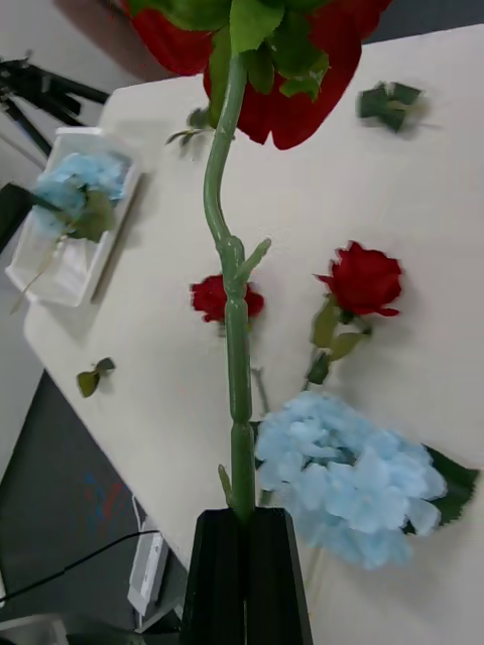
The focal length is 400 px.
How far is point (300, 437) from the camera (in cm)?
34.2
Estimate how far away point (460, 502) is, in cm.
32.9
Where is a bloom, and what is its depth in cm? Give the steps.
Position in the image: (347, 485)
Opposite edges: (259, 436), (431, 530)
Apparent span = sqrt((431 - 259)**2 + (530 - 436)**2) = 196 px
Real span ~ 16.7 cm
Depth = focal length * real span / apparent span = 400 * 16.7 / 196 = 34.1 cm
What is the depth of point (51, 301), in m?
0.809
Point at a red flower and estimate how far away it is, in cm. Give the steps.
Position in the image: (360, 280)
Opposite edges: (331, 268), (398, 295)
Apparent span = sqrt((398 - 331)**2 + (295 - 268)**2) = 72 px
Real span ~ 7.1 cm
Depth = focal length * real span / apparent span = 400 * 7.1 / 72 = 39.4 cm
